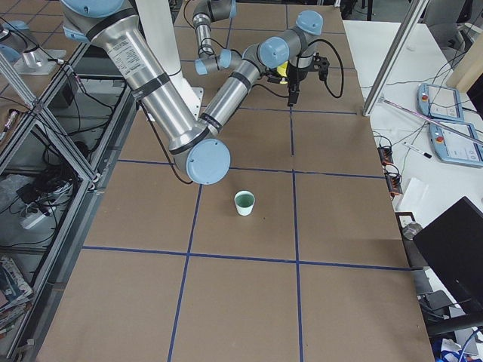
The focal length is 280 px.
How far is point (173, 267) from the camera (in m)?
0.998
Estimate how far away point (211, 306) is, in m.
0.924
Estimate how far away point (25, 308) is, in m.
1.554
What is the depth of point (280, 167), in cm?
125.3
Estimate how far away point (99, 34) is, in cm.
55.0
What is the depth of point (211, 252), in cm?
102.9
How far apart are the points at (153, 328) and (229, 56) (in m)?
1.087
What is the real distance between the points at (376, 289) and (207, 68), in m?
1.169
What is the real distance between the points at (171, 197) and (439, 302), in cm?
108.7
